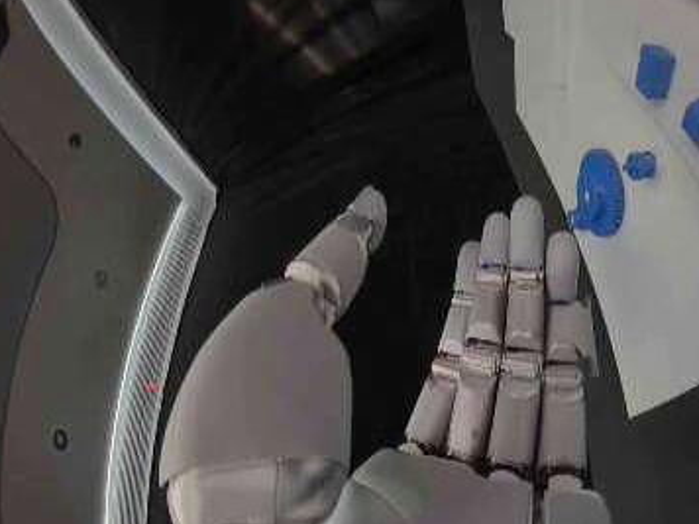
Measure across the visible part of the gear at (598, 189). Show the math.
Actual size ≈ 5.7 cm
Endpoints: (598, 150), (598, 236)
Apparent size = 236 − 150 = 86 px
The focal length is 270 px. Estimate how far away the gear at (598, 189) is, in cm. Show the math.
Depth = focal length × actual size / apparent size = 270 × 5.7 / 86 = 17.9 cm
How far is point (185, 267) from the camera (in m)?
1.18
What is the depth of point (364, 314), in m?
0.73
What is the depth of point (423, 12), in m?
0.74
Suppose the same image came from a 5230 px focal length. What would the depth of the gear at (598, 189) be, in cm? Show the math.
Depth = focal length × actual size / apparent size = 5230 × 5.7 / 86 = 346.6 cm
